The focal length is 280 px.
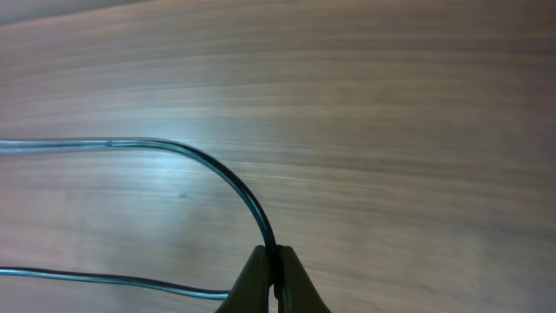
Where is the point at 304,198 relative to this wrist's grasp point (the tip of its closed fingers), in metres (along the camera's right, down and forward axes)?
(0.030, 0.009, 0.193)

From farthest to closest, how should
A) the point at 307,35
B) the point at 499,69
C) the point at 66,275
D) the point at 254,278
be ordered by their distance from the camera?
the point at 66,275
the point at 307,35
the point at 499,69
the point at 254,278

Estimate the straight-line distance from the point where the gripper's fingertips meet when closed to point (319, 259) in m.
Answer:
0.195

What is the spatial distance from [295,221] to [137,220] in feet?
0.639

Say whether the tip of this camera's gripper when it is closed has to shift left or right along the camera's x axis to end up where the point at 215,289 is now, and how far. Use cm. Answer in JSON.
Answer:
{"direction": "left", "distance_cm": 6.2}

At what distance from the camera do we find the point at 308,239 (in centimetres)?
27.9

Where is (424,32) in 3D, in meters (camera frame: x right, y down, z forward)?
(0.154, -0.127, 0.287)

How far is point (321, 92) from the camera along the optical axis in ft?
1.002

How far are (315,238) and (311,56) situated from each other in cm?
19.7

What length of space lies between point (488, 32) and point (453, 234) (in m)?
0.196

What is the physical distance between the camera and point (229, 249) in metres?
0.300

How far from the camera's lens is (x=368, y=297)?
10.01 inches

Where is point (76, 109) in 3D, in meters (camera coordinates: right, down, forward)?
(-0.288, -0.068, 0.405)

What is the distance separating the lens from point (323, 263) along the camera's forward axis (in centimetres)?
27.1

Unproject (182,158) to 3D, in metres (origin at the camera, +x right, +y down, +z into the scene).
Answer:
(-0.111, 0.003, 0.339)

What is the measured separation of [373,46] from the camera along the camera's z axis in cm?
30.0

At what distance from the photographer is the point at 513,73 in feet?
0.843

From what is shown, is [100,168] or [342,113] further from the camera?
[100,168]

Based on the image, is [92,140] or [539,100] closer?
[539,100]

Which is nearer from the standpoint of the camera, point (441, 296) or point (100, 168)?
point (441, 296)

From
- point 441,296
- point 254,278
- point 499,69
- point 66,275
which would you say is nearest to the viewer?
point 254,278

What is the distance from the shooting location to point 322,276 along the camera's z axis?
0.882ft

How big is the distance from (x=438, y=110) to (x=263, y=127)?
17.7 centimetres

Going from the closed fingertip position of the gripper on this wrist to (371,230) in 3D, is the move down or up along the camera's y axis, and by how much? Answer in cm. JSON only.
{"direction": "down", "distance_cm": 3.6}

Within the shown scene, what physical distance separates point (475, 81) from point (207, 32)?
0.309m

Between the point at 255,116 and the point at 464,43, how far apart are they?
8.80 inches

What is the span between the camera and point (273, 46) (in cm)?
33.3
